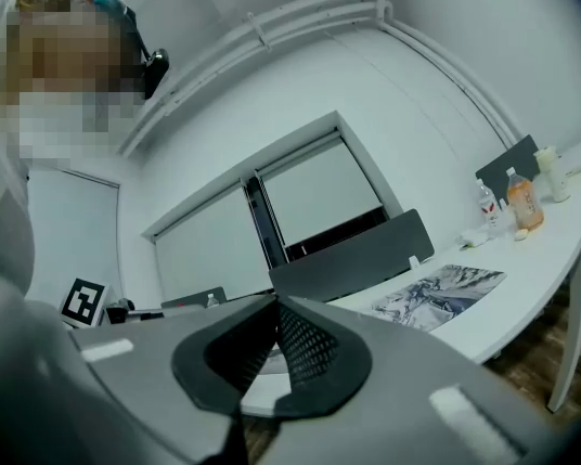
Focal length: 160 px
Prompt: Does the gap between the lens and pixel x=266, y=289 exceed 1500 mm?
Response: No.

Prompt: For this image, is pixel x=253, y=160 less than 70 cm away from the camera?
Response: No.

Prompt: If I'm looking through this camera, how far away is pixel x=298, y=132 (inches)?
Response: Its depth is about 38.3 in.

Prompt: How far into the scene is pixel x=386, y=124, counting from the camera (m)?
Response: It's roughly 0.788 m from the lens.

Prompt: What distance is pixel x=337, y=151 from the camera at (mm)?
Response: That's 1053 mm.

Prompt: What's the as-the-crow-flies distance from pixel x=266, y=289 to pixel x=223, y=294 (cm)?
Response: Roughly 28.0 cm.

